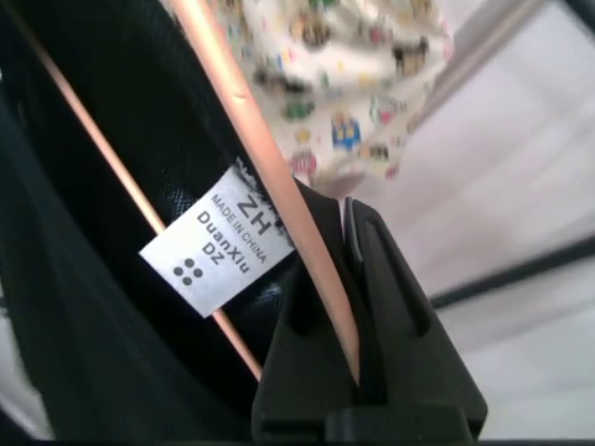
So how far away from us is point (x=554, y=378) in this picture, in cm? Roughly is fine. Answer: It's about 79 centimetres away.
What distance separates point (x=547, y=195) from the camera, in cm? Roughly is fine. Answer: Close to 65 centimetres.
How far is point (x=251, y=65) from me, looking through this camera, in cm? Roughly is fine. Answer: The depth is 42 centimetres.
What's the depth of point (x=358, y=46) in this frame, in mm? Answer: Close to 441 millimetres.
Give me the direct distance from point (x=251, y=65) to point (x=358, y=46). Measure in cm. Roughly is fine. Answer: About 12 centimetres apart.
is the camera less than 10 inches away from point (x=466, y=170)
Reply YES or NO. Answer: NO
